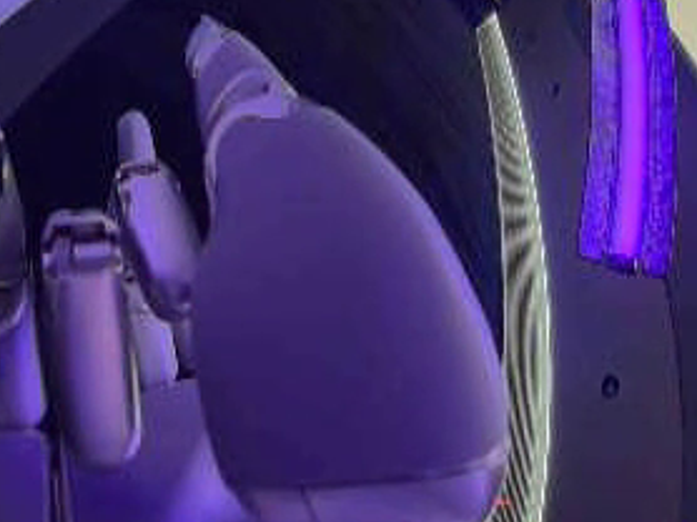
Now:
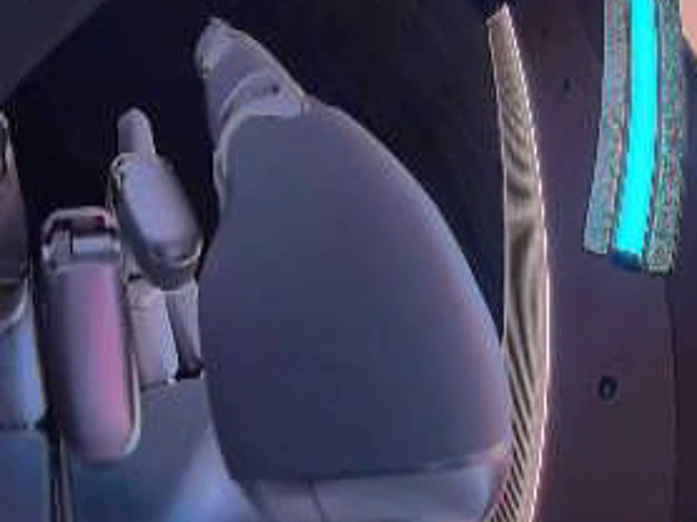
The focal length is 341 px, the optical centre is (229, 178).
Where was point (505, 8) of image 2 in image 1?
[493, 15]
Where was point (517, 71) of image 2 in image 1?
[507, 78]
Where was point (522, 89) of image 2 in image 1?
[513, 96]
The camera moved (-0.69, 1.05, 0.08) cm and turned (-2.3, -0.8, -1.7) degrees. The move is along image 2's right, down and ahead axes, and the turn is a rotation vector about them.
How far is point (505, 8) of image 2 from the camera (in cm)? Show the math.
Match in image 1: (493, 15)
Lens distortion: too large to triangulate
Depth by eye ≈ 202.2 cm
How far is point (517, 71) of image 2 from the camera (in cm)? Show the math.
Match in image 1: (507, 78)
Lens distortion: too large to triangulate
Depth by eye ≈ 170.8 cm
